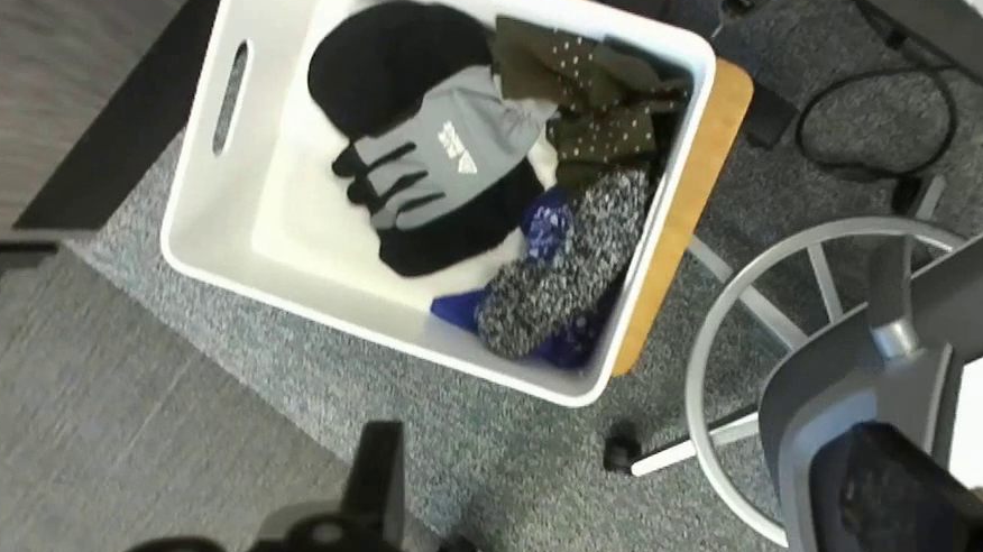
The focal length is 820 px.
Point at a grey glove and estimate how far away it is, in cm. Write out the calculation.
Location: (420, 168)
Edge pixels: (364, 205), (515, 101)
Apparent span = √((515 - 364)² + (205 - 101)²) = 183 px
Actual span ≈ 17.1 cm
Distance from the camera = focal length · actual span / apparent span = 820 · 17.1 / 183 = 76.6 cm
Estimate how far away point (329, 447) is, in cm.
157.1
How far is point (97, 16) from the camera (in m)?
1.08
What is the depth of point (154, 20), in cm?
120.2
